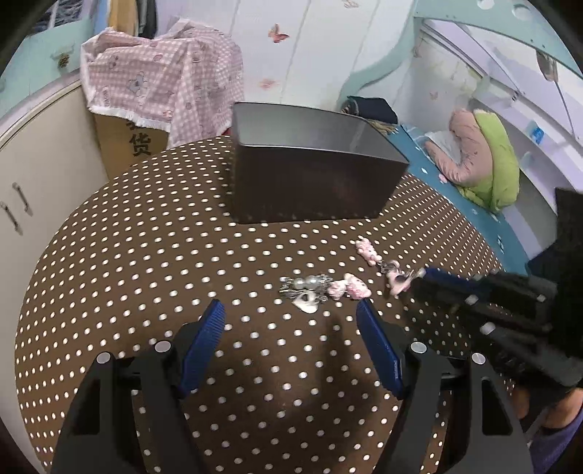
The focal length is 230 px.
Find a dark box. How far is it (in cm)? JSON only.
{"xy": [302, 163], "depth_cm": 14.2}
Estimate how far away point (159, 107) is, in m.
0.523
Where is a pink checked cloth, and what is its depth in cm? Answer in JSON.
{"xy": [179, 82], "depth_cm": 49.3}
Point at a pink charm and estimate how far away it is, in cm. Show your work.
Location: (365, 247)
Edge pixels: (359, 240), (376, 263)
Size in the image = √((376 - 359)² + (263 - 240)²) = 29 px
Real size ≈ 2.4 cm
Depth = focal length · real size / size in the image = 230 · 2.4 / 29 = 19.0 cm
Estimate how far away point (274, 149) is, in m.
0.128
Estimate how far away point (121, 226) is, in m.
0.146
